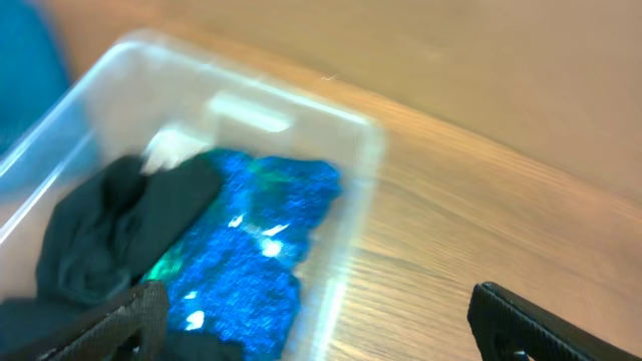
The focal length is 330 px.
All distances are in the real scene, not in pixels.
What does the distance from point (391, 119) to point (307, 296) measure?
0.300 metres

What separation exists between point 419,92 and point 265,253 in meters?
0.363

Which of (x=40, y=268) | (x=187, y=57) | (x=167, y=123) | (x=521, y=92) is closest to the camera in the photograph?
(x=40, y=268)

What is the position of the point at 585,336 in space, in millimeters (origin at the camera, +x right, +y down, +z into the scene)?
(51, 30, 61)

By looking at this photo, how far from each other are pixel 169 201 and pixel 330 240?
192mm

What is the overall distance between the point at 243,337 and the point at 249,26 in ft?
1.491

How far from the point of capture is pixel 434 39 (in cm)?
44.6

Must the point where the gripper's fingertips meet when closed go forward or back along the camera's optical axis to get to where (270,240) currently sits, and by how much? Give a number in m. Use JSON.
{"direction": "forward", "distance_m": 0.232}

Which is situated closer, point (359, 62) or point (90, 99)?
point (90, 99)

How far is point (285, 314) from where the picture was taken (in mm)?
309

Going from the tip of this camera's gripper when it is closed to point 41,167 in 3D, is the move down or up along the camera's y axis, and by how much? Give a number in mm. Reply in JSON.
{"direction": "up", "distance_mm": 44}

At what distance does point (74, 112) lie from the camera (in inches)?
11.12

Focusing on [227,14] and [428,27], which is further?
[227,14]

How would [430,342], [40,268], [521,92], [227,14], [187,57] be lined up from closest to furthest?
[40,268] < [187,57] < [430,342] < [521,92] < [227,14]

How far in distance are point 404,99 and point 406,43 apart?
100 mm

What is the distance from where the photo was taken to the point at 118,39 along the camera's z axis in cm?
49.5

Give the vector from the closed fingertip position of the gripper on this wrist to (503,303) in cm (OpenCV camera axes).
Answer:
(4.5, -0.5, -1.6)

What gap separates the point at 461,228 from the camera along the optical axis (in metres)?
0.447

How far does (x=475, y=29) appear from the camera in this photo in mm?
419

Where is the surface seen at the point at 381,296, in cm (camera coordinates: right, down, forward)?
(7.5, 13.9, 38.5)

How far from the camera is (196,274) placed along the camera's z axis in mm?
304

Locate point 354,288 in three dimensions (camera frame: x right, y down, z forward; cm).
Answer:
(4.3, 12.9, 38.3)

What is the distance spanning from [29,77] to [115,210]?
0.231m

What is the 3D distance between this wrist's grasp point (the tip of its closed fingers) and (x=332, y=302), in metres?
0.294

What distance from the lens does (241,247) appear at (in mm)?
318

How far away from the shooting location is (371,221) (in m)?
0.428

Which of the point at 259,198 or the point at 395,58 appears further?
the point at 395,58
